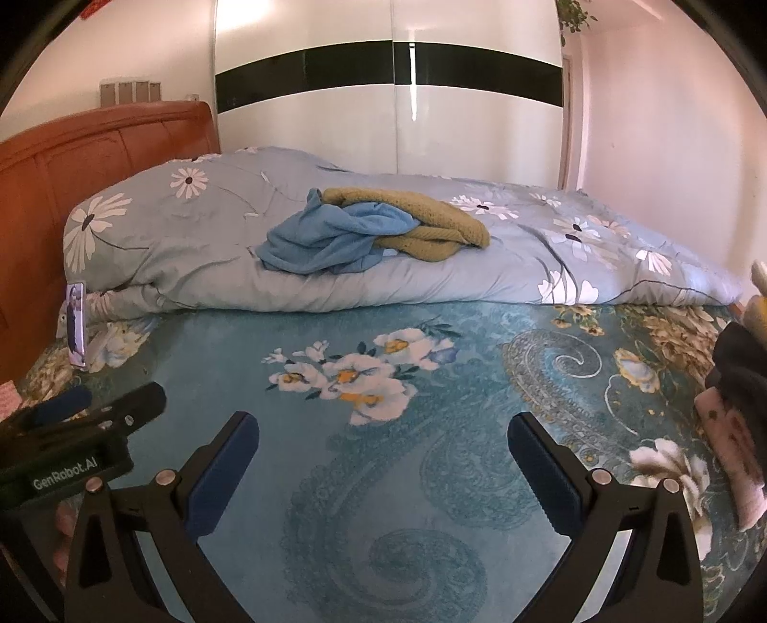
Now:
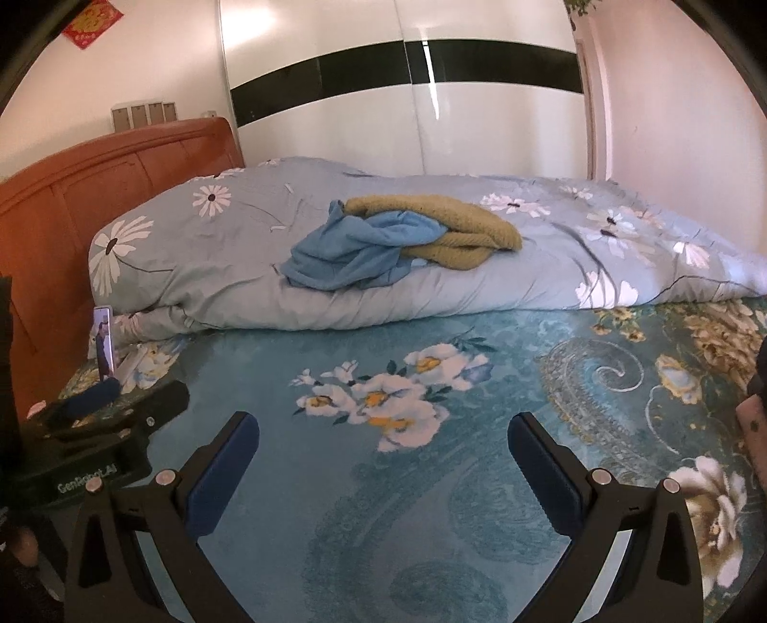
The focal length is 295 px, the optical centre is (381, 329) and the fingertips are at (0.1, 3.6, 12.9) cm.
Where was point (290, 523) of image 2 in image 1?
[266, 493]
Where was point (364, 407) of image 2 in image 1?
[335, 383]
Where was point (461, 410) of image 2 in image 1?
[428, 388]
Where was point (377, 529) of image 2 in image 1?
[353, 497]
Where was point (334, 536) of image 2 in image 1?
[310, 505]
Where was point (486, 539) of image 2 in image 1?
[458, 506]
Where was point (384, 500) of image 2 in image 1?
[358, 469]
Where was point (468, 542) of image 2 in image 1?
[441, 509]
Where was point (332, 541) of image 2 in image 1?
[309, 509]
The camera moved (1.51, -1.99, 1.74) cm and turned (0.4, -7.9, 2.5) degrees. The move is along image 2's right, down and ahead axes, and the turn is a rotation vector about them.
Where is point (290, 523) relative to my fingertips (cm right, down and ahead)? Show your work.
Same point in image 1: (266, 493)
Lens distortion: too large to triangulate
Depth ≈ 20.9 cm
Right of the camera ≈ -8.0 cm
Down from the camera ≈ 17.0 cm
From the fingertips = (right, down, depth) - fingertips = (-8.0, 17.0, 20.9) - (0.1, 3.6, 12.9) = (-8.1, 13.4, 8.0) cm
If I closed now, would that point be between the fingertips? no
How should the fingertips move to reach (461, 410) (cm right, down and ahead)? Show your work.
Same point in image 1: (428, 388)
Lens distortion: too large to triangulate
Depth ≈ 28.1 cm
Right of the camera ≈ 8.0 cm
Down from the camera ≈ 8.2 cm
From the fingertips = (right, down, depth) - fingertips = (8.0, 8.2, 28.1) - (0.1, 3.6, 12.9) = (7.9, 4.6, 15.2) cm
If I closed now, would that point be between the fingertips? no
